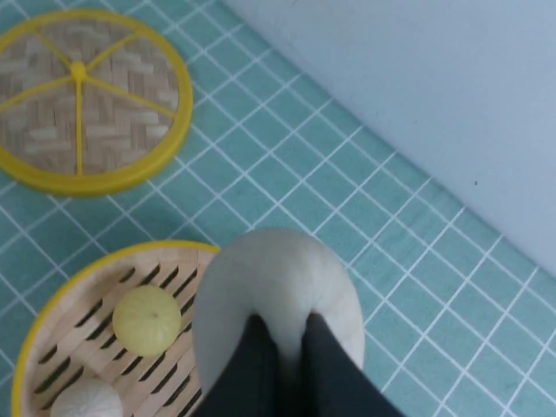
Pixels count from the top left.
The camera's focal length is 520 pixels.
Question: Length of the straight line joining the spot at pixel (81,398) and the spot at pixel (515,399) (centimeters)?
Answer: 38.5

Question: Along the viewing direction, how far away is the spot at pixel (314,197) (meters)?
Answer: 0.565

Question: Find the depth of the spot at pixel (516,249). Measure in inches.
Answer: 22.5

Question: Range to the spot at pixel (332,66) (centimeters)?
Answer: 60.1

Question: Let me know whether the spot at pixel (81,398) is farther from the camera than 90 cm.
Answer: No.

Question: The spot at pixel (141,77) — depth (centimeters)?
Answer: 56.8

